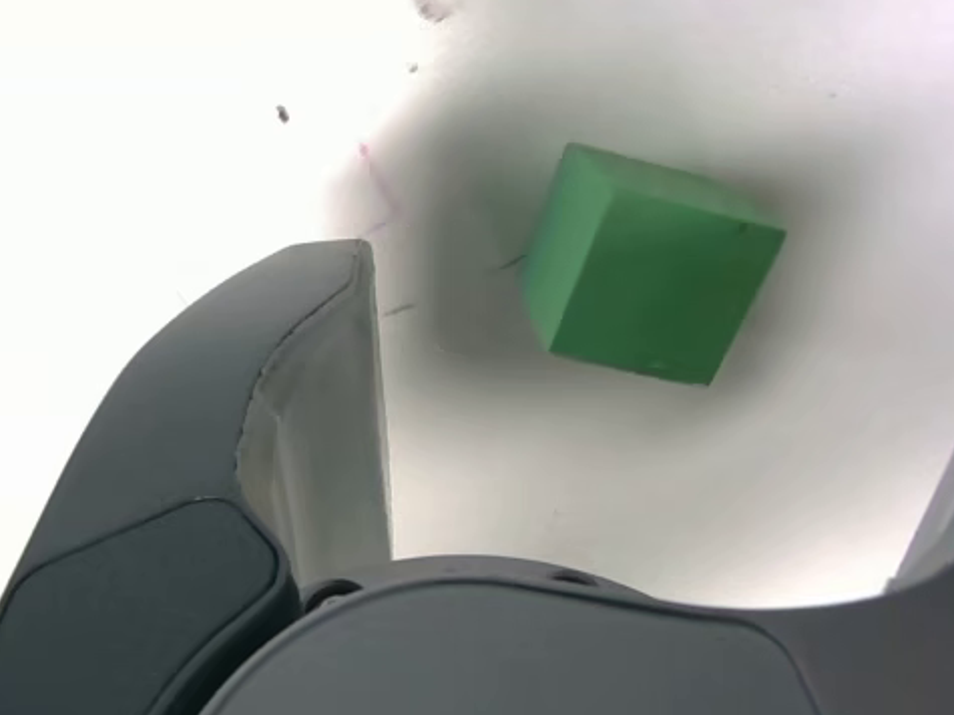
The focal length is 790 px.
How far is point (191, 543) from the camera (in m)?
0.071
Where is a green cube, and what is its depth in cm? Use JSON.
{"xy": [647, 262], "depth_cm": 16.4}
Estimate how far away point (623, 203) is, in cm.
15.9
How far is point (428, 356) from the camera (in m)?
0.219
